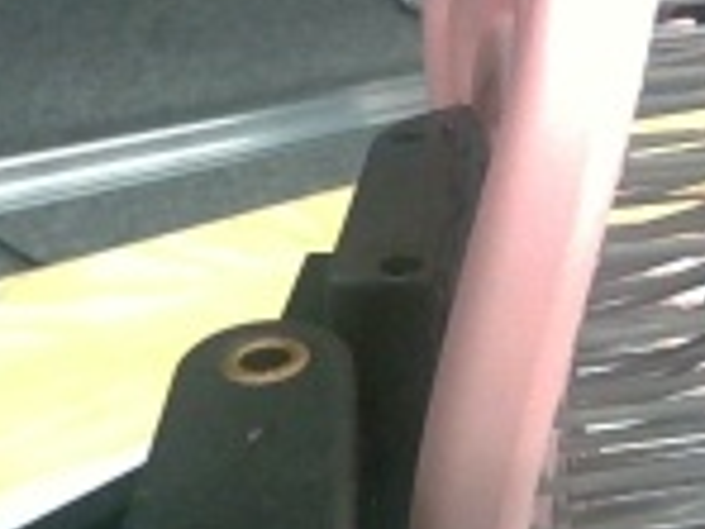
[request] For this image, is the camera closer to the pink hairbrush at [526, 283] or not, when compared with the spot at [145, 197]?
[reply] yep
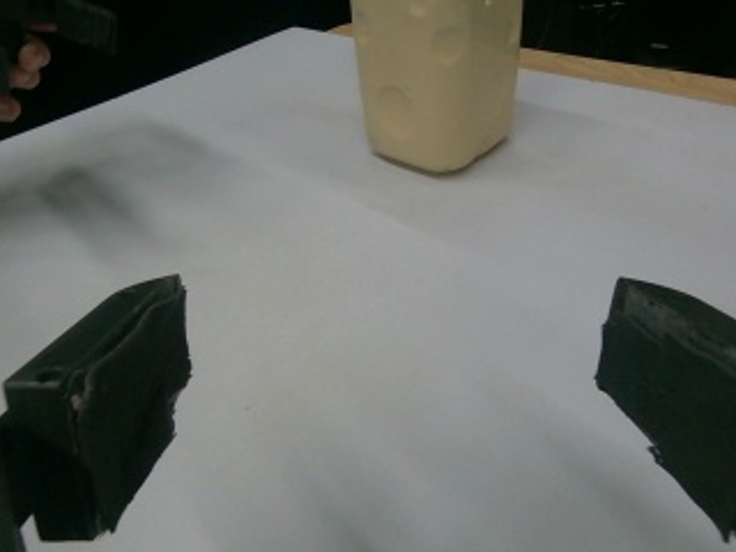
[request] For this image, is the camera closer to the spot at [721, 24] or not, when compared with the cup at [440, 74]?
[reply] nope
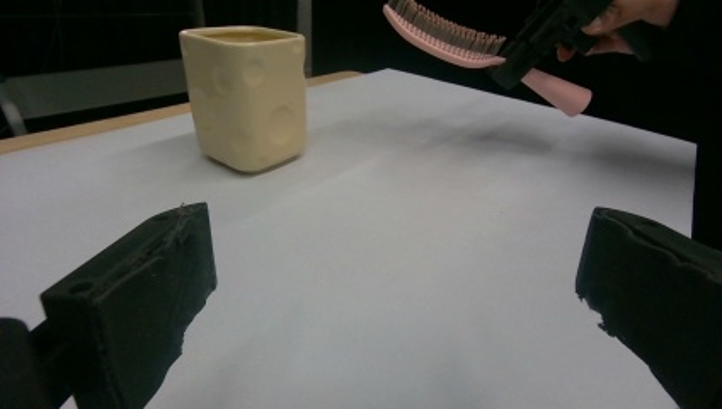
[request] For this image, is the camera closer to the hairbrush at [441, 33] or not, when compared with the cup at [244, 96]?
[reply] nope
